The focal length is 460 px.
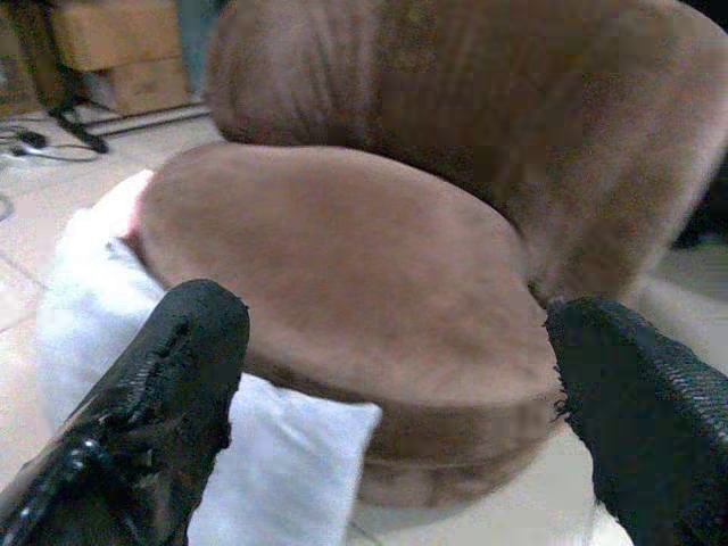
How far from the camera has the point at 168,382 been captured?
6.6 centimetres

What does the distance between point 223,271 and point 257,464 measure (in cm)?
22.7

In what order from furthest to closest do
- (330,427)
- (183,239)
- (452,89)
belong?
(452,89) → (183,239) → (330,427)

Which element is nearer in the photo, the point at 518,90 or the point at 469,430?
the point at 469,430

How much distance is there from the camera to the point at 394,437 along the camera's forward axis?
50.9 centimetres

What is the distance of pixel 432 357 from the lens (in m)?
0.50

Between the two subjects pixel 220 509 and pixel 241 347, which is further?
pixel 220 509

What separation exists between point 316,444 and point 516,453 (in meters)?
0.31

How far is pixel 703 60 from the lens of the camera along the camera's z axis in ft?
1.74

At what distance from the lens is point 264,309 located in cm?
52.4

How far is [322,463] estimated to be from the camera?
44.9cm

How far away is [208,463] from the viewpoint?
0.08 meters

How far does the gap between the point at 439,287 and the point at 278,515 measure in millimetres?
305

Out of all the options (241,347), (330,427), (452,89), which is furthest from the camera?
(452,89)

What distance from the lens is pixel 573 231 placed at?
53.3cm

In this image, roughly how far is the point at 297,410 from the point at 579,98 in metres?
0.54

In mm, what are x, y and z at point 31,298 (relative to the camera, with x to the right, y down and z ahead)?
(-750, 67, 1049)

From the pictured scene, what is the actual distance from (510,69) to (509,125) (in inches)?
3.45

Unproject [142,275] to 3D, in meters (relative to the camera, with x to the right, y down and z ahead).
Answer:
(-0.277, 0.009, 0.584)

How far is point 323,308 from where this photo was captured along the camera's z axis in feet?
1.72

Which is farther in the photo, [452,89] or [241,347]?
[452,89]

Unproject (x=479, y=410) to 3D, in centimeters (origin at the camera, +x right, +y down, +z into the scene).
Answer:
(12.3, 14.9, 49.0)

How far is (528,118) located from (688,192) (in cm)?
30.4
